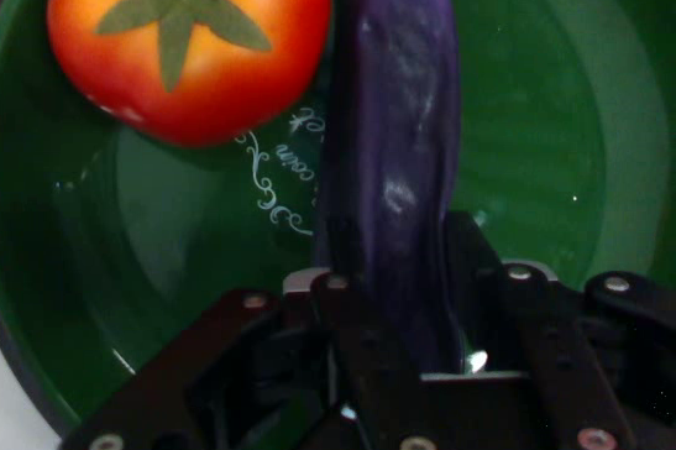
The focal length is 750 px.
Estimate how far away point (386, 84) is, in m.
0.185
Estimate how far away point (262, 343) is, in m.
0.139
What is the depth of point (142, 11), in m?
0.175
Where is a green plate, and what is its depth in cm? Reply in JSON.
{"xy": [105, 234], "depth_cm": 22.8}
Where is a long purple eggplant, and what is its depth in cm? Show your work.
Position in the image: (392, 141)
Endpoints: (328, 124), (459, 123)
Size in the image = √((459 - 328)² + (124 - 123)²) = 131 px
Actual size ≈ 3.4 cm
Distance from the camera = focal length × actual size / size in the image = 750 × 3.4 / 131 = 19.5 cm
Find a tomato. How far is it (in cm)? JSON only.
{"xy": [210, 53], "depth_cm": 17.7}
